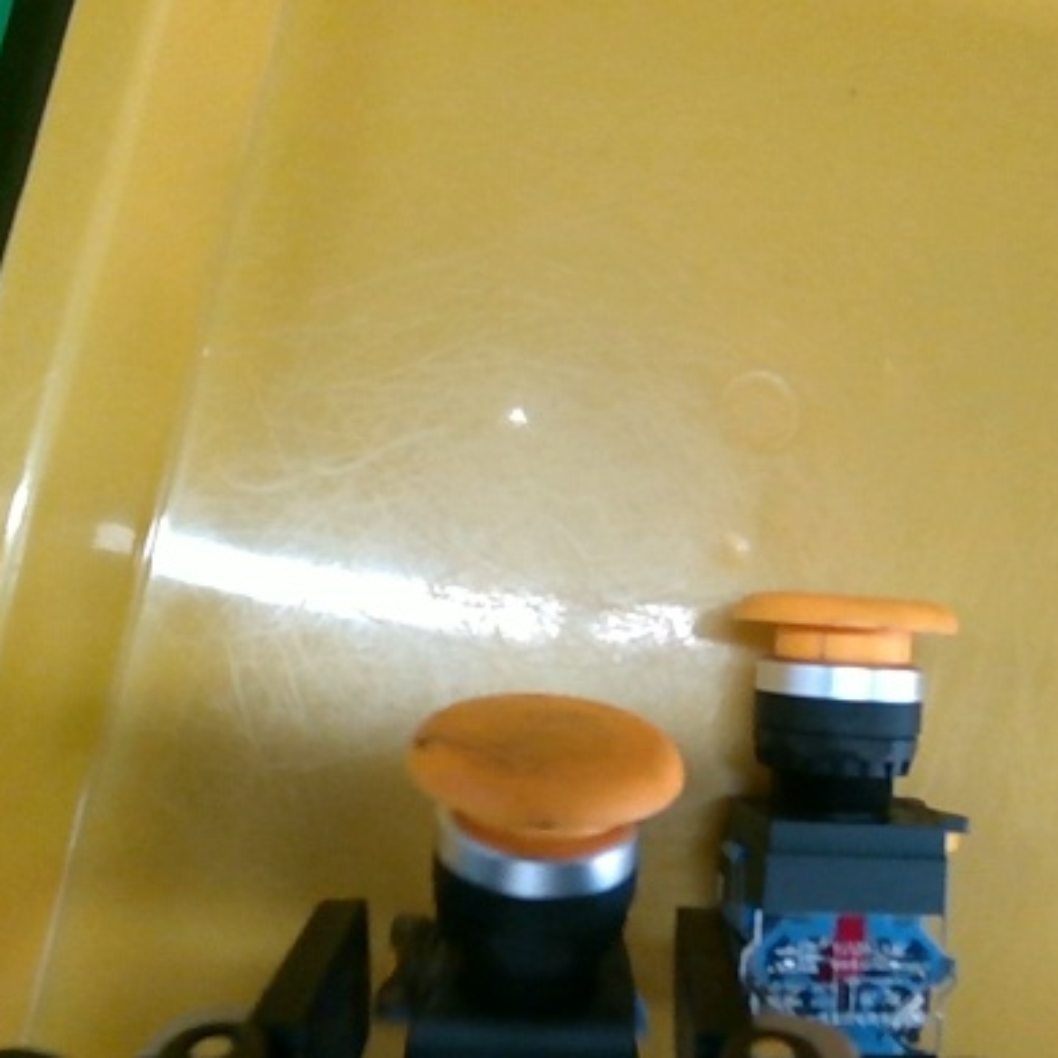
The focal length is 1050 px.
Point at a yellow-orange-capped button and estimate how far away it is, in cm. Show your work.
Location: (549, 777)
Endpoints: (413, 777), (682, 777)
Size in pixels = 682 - 413 = 269 px
Physical size ≈ 3.8 cm
Distance from the camera = focal length * physical size / size in pixels = 1050 * 3.8 / 269 = 14.8 cm
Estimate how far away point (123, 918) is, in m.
0.186
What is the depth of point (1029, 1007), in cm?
20.5
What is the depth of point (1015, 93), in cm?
22.3
